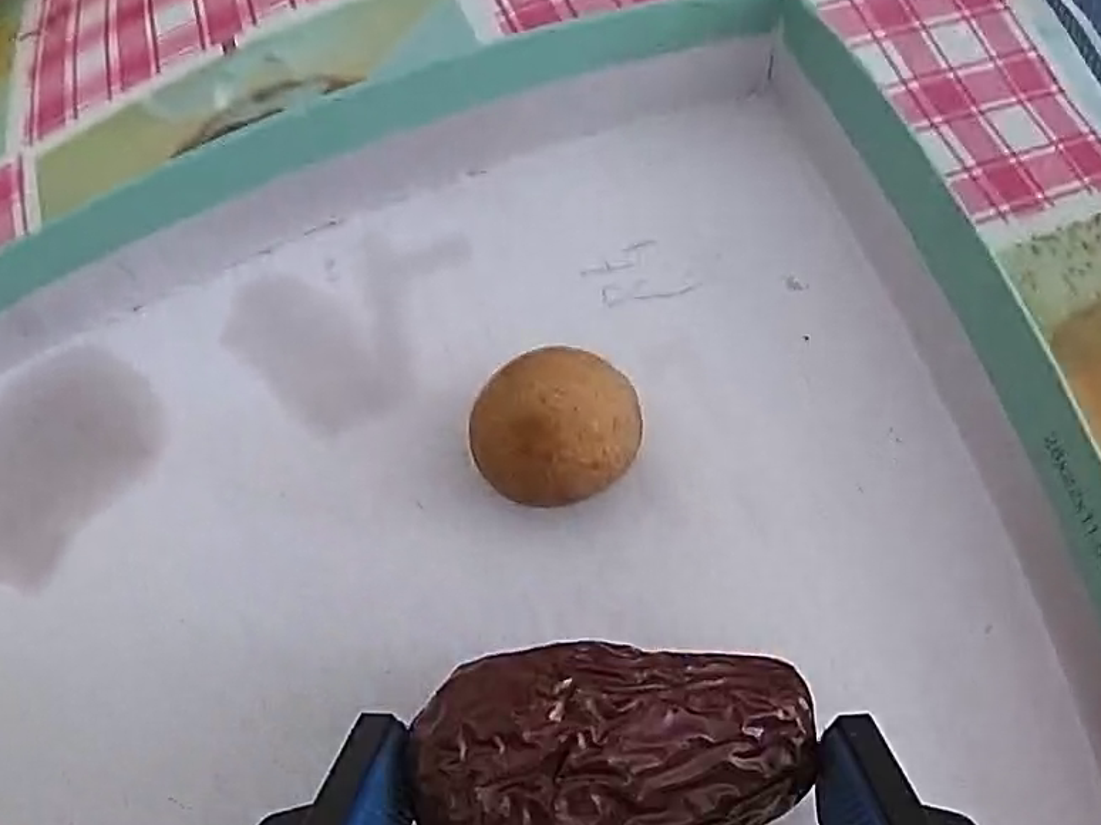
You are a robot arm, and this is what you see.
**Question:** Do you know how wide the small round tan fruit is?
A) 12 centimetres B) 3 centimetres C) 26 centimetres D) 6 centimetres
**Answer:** B

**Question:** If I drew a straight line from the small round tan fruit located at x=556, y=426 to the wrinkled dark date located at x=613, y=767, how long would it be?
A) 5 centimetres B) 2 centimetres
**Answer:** A

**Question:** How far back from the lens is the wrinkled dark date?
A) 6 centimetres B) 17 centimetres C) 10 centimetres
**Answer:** C

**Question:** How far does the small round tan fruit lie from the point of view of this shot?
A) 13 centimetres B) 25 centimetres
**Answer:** A

